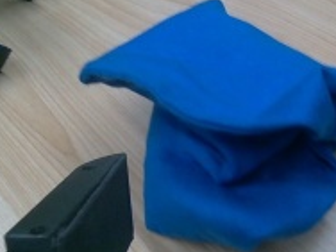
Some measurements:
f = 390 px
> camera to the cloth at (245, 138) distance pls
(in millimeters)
152 mm
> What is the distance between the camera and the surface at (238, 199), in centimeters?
14.7 cm
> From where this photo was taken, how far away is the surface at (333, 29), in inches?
10.1 in
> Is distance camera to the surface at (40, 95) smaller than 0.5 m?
Yes
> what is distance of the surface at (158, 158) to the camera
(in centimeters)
17.5 cm
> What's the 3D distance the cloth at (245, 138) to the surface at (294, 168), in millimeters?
26 mm
